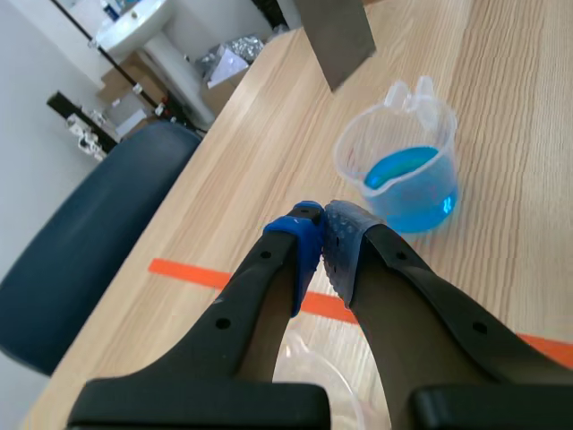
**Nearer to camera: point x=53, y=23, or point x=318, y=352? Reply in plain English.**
Between point x=53, y=23 and point x=318, y=352, the one that comes first in depth is point x=318, y=352.

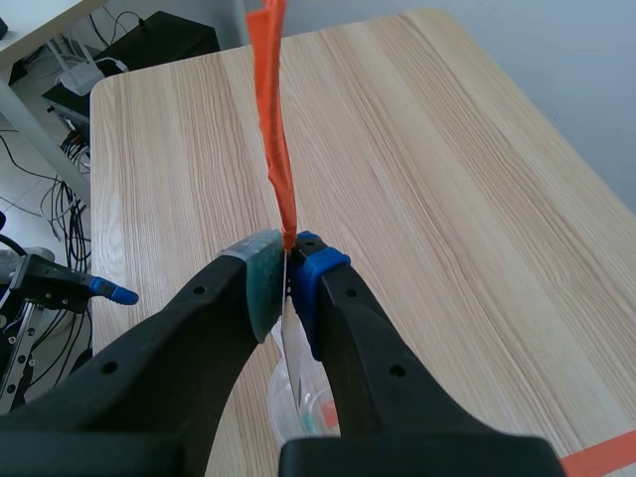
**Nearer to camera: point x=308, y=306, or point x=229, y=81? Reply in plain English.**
Between point x=308, y=306 and point x=229, y=81, the one that comes first in depth is point x=308, y=306.

